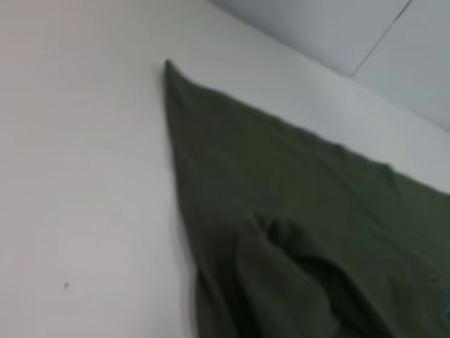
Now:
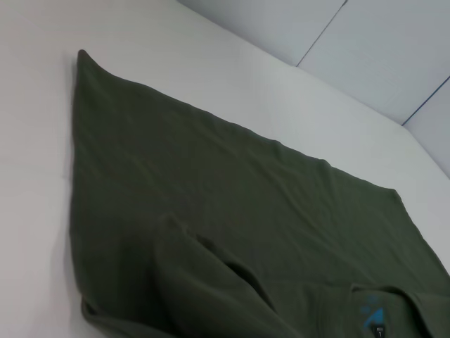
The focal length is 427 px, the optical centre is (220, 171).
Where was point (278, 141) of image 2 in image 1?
[343, 145]
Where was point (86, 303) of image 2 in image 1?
[204, 270]
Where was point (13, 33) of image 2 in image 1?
[110, 48]
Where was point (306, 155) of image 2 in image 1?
[371, 158]
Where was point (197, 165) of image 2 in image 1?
[274, 163]
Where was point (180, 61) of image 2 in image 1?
[246, 72]
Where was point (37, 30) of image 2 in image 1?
[128, 45]
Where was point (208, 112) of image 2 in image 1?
[277, 117]
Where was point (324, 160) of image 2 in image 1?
[388, 164]
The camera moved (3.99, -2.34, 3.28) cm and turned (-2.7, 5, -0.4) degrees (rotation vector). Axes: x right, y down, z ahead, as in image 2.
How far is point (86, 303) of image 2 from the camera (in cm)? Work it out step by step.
Same point in image 1: (204, 270)
Lens distortion: small
With the camera's turn undone = (204, 270) rotated by (2.7, -5, 0.4) degrees = (166, 249)
Parallax in x = 166 - 86 = 80 px
Pixels from centre = 166 - 220 = -54 px
Depth = (focal length * move right - pixels from centre * move ahead) / parallax = (427 * 3.99 - (-54) * 3.28) / 80 = (1703.73 - (-177.12)) / 80 = 1880.85 / 80 = 23.5 cm
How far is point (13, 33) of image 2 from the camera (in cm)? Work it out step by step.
Same point in image 1: (110, 48)
Lens distortion: small
With the camera's turn undone = (110, 48) rotated by (2.7, -5, 0.4) degrees = (68, 21)
Parallax in x = 68 - 13 = 55 px
Pixels from centre = 68 - 220 = -152 px
Depth = (focal length * move right - pixels from centre * move ahead) / parallax = (427 * 3.99 - (-152) * 3.28) / 55 = (1703.73 - (-498.56)) / 55 = 2202.29 / 55 = 40.0 cm
